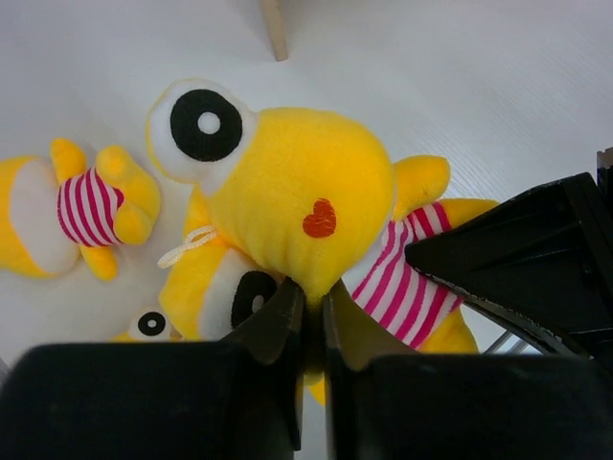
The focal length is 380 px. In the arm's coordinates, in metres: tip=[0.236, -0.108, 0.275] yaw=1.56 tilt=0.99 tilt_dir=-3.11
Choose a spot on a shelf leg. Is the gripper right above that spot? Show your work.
Shelf leg: at (275, 29)
Spot straight below the gripper: (313, 278)
Offset right in the picture ≈ -0.051 m
Offset up in the picture ≈ 0.241 m
Picture right, in the arm's axes = (cos(yaw), sin(yaw)) = (cos(1.56), sin(1.56)) = (0.011, 1.000)
Picture up, in the arm's axes = (-sin(yaw), cos(yaw)) = (-1.000, 0.011)
Move = offset right · picture right + offset up · picture up = -0.051 · (0.011, 1.000) + 0.241 · (-1.000, 0.011) = (-0.242, -0.048) m
Target = tip + move = (0.236, -0.108) + (-0.242, -0.048) = (-0.006, -0.156) m
Distance to move = √((-0.242)² + (-0.048)²) = 0.247 m
Lined up (within 0.02 m)? 0.247 ≥ 0.02, so no
